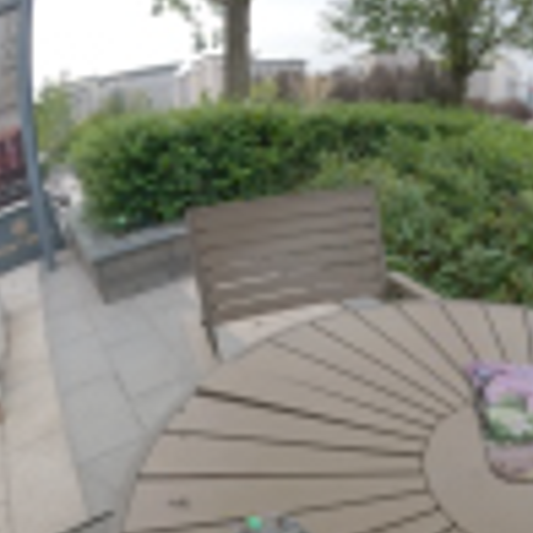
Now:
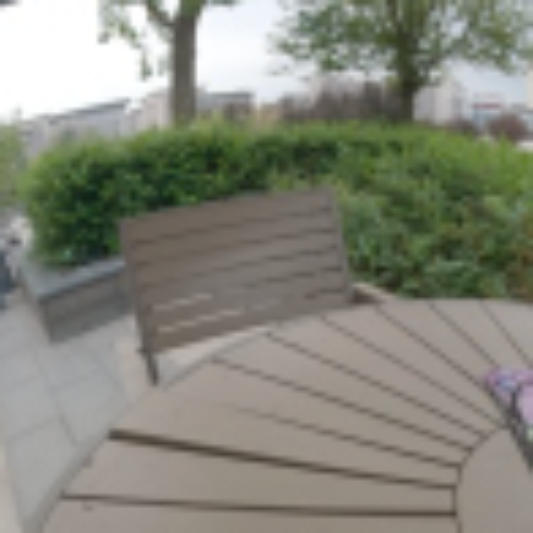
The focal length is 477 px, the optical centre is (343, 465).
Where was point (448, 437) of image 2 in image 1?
[428, 408]
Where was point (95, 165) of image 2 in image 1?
[150, 138]
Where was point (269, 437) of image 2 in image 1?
[307, 400]
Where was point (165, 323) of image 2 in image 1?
[224, 300]
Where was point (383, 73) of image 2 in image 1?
[436, 56]
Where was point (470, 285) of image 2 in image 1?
[503, 274]
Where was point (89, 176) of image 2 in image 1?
[144, 148]
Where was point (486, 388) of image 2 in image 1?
[465, 376]
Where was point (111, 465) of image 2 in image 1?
[198, 412]
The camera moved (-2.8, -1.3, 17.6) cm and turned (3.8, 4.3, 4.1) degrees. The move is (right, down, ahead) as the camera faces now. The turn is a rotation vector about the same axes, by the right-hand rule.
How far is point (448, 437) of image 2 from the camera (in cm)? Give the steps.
Match in image 1: (428, 408)
Lens distortion: small
Corrected for the turn = (428, 408) rotated by (-3.8, -4.3, -4.1) degrees = (388, 436)
Disparity in x = 388 - 448 = -60 px
Pixels from centre = 388 - 343 = 45 px
Depth = (focal length * move right - pixels from centre * move ahead) / disparity = (477 * (-2.8) - 45 * 17.6) / (-60) = (-1335.6 - 792) / (-60) = -2127.6 / (-60) = 35.5 cm
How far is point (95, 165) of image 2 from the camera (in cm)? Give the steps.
Match in image 1: (150, 138)
Lens distortion: too large to triangulate
Depth by eye ~ 232.9 cm
